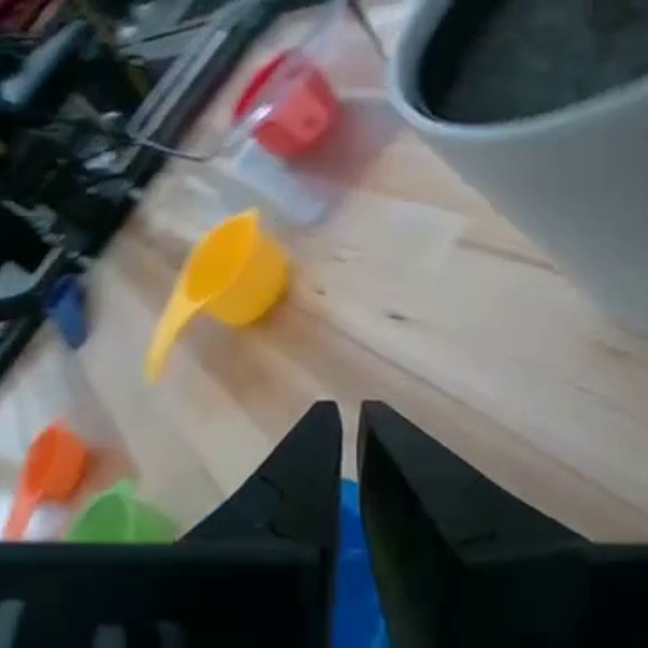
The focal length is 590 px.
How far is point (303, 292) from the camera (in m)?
0.416
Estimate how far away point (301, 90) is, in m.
0.476
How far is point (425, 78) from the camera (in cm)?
20.6
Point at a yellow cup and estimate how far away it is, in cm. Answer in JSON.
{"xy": [234, 276], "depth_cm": 39.8}
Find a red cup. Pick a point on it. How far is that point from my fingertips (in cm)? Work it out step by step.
Where the fingertips would meet: at (352, 426), depth ≈ 10.9 cm
Red cup: at (294, 128), depth ≈ 49.8 cm
Ahead = object depth − fingertip depth = 49.8 − 10.9 = 38.9 cm
Right of the fingertips ≈ -1.1 cm
Down from the fingertips ≈ -18.6 cm
Total distance = √(ahead² + right² + down²) = √(38.9² + (-1.1)² + (-18.6)²) = 43.1 cm
